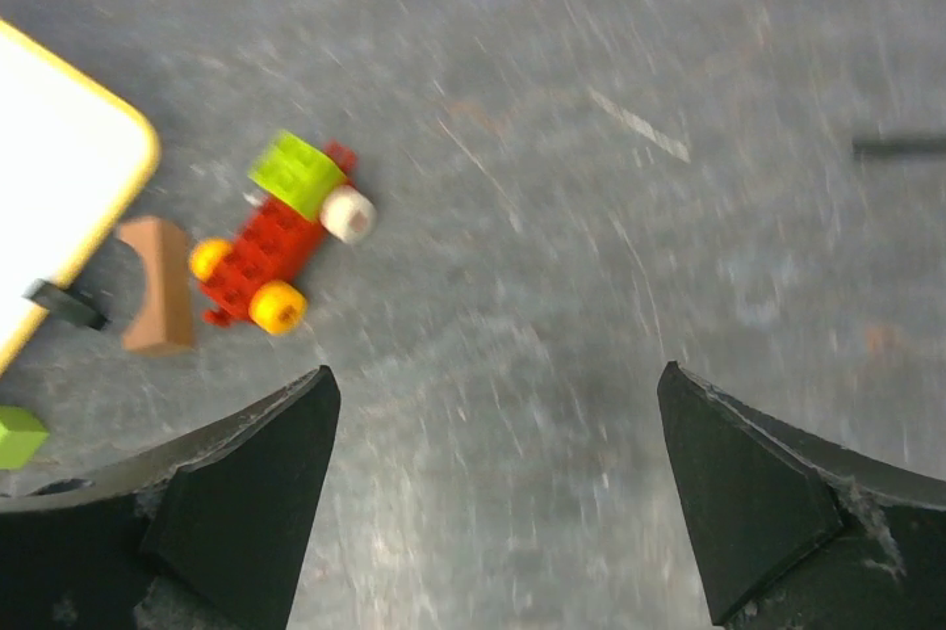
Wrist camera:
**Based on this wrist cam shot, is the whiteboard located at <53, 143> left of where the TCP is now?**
Yes

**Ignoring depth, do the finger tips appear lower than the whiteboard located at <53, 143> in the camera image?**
Yes

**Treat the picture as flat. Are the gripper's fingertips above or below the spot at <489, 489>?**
Above

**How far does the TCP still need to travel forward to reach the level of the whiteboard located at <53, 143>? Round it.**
7 in

